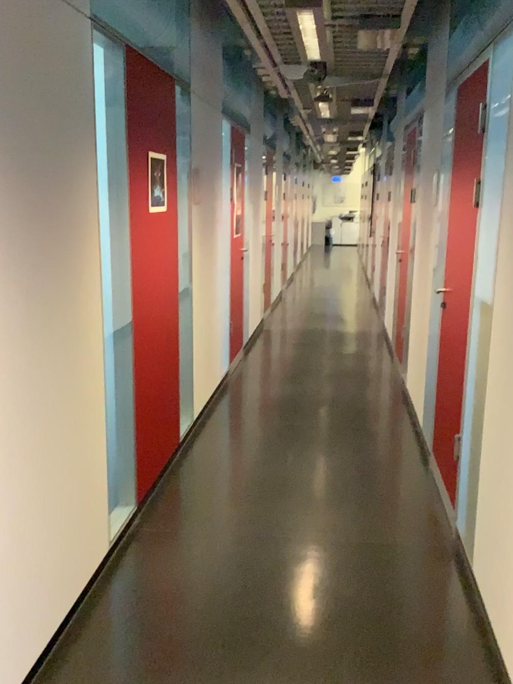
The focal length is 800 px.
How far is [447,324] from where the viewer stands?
171 inches

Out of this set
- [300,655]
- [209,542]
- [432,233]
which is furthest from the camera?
[432,233]

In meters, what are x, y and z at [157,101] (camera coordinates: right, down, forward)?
(-0.51, -1.22, 4.17)

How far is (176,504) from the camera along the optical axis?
413 centimetres

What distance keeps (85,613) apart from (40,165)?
5.37 ft

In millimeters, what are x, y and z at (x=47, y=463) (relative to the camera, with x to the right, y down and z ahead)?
(-683, 398, 2610)

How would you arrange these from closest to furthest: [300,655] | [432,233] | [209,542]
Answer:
[300,655] → [209,542] → [432,233]

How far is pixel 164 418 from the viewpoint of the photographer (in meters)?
4.46

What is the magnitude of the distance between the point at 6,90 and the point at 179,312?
8.23 feet

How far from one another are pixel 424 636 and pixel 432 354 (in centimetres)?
200

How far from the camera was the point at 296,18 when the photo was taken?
11.7ft

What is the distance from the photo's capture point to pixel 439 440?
4.40 metres

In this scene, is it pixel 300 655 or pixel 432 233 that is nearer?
pixel 300 655

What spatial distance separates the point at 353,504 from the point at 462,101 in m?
2.10

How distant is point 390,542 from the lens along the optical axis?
365cm

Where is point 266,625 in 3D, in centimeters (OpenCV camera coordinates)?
(4, 105, 292)

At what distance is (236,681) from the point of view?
2551 mm

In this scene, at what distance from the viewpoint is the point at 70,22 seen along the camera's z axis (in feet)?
9.11

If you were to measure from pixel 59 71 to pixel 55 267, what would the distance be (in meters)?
0.64

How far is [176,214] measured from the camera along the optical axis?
4.46 metres

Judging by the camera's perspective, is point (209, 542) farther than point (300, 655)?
Yes

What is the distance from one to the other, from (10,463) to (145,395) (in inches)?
73.0
